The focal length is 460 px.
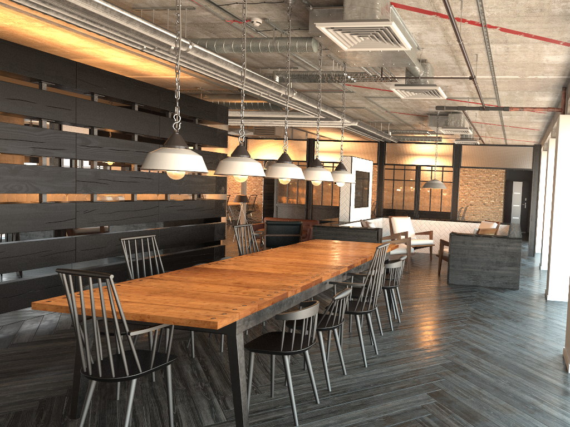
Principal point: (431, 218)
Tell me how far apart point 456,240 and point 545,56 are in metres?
3.26

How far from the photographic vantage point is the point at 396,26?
11.5 ft

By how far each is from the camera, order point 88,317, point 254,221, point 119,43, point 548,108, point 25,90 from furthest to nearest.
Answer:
point 254,221, point 548,108, point 119,43, point 25,90, point 88,317

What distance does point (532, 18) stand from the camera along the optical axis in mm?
4163

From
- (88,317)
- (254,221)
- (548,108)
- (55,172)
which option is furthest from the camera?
(254,221)

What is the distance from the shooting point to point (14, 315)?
4635 mm

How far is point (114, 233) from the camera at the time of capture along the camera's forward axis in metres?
5.68

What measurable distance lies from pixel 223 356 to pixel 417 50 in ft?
12.3

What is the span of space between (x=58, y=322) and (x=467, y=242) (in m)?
5.24

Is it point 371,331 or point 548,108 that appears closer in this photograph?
point 371,331

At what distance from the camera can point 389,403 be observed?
3.25 meters

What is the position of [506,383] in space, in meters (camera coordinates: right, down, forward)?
(0.60, 1.32, 3.69)

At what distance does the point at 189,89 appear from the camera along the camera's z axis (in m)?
8.08

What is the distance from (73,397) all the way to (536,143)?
12924mm

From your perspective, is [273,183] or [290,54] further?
[273,183]

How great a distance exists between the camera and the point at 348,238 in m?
7.86

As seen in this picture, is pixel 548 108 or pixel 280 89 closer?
pixel 280 89

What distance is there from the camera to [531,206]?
11401 mm

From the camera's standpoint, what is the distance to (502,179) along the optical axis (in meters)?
16.2

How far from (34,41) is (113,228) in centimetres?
246

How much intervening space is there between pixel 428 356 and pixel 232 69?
3.63 meters

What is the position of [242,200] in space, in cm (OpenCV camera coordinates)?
(-478, -45, 1168)

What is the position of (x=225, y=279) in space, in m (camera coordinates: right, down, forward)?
(-1.52, 0.45, 3.41)
